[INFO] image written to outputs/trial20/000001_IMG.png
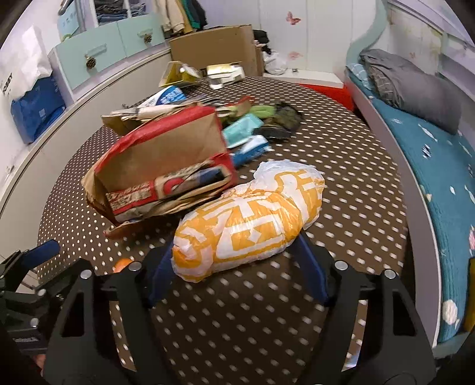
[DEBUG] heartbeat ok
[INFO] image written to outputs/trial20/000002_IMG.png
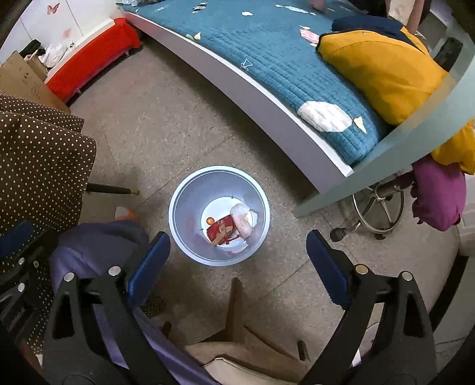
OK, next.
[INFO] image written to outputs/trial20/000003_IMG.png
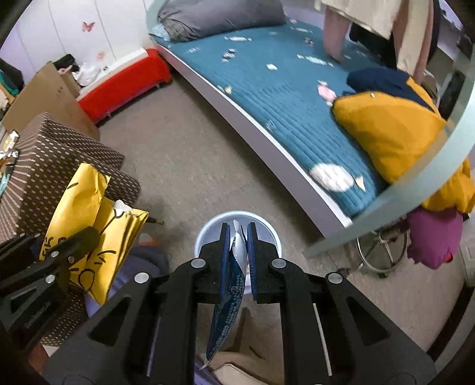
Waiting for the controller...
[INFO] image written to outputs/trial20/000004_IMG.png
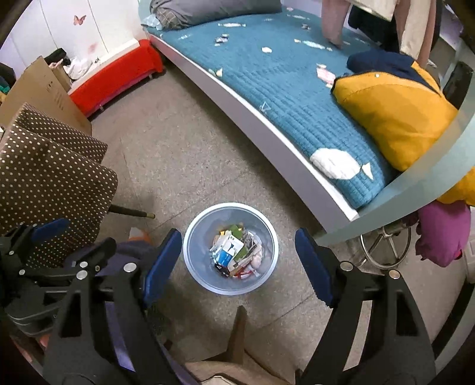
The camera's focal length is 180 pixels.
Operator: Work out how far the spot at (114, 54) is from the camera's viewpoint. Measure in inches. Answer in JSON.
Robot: {"value_in": 35.3}
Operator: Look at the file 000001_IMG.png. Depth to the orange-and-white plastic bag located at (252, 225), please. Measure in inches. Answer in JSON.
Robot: {"value_in": 4.1}
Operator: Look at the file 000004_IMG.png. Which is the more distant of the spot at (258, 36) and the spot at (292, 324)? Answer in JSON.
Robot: {"value": "spot at (258, 36)"}
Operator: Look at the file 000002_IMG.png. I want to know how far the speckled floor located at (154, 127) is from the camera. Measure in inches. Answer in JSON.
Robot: {"value_in": 31.5}
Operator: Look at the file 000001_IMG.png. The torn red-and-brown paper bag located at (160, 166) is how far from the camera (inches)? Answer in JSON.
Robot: {"value_in": 4.3}
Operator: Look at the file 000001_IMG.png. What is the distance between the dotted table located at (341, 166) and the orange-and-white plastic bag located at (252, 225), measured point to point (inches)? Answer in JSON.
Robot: {"value_in": 4.9}
